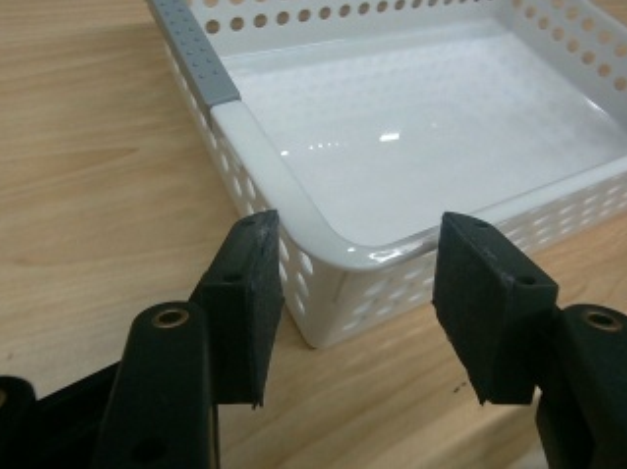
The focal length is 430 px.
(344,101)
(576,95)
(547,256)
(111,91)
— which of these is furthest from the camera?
(576,95)

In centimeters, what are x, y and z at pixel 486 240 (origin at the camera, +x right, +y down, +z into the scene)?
(3.6, 0.1, 8.8)

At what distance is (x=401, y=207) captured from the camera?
222 millimetres

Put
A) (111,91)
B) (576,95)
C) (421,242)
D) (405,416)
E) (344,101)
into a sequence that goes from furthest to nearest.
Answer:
(576,95), (344,101), (111,91), (405,416), (421,242)

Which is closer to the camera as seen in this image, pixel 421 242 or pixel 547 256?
pixel 421 242

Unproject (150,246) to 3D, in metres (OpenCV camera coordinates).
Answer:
(-0.071, 0.005, 0.186)

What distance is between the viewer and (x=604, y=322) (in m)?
0.068

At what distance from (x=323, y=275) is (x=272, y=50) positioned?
21.2 centimetres

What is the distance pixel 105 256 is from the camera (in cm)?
18.1

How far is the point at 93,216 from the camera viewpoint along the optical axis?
0.191 metres

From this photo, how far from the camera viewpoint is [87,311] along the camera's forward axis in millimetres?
167

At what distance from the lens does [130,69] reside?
0.251 meters

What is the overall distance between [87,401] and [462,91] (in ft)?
0.937

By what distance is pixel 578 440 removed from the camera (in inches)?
2.50

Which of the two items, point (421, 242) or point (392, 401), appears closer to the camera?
point (421, 242)

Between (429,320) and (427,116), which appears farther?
(427,116)

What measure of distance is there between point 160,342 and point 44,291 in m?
0.134

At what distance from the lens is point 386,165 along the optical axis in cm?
23.7

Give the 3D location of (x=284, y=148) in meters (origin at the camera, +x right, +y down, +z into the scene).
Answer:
(-0.016, -0.047, 0.235)

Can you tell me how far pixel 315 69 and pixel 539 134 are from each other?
15.0 cm

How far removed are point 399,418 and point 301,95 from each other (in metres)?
0.189

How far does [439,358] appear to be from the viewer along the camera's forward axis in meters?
0.175

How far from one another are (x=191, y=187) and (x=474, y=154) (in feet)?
0.535
